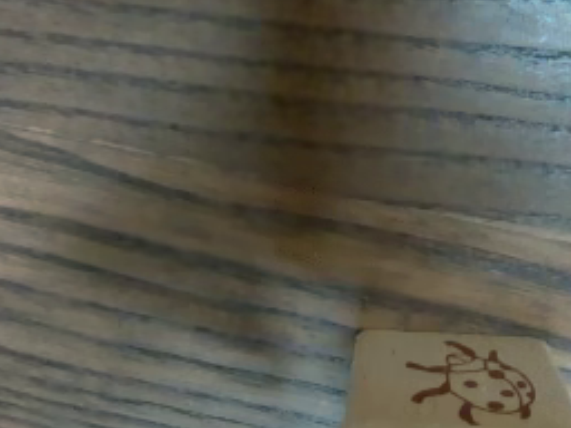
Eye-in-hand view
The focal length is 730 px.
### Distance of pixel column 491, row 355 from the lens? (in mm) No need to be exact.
103

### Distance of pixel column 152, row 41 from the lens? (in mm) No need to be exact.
107

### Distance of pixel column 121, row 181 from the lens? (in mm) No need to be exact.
113

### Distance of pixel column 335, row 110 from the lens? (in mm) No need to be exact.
105

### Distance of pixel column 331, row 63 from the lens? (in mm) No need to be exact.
104

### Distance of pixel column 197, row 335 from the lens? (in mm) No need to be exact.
117

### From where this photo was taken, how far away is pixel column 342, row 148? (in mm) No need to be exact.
106

